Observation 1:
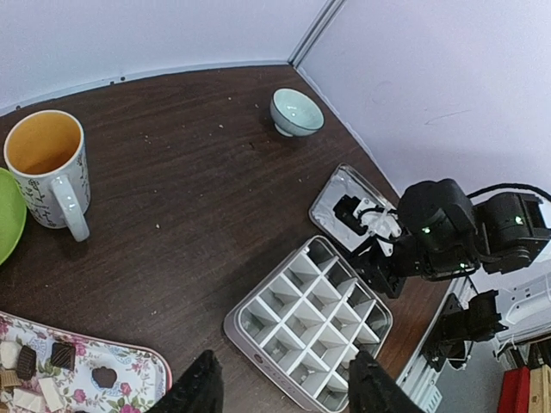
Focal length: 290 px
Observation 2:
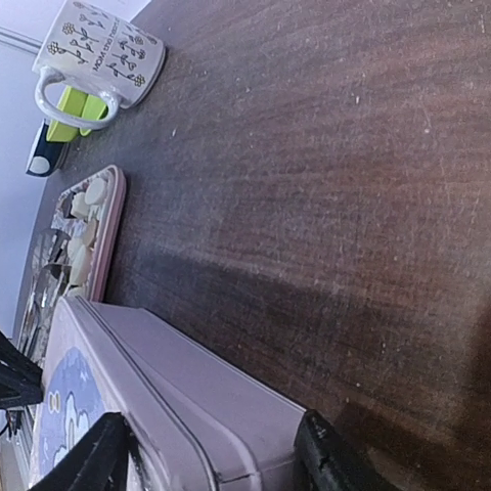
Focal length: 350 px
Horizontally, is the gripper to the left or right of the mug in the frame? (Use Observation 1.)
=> Right
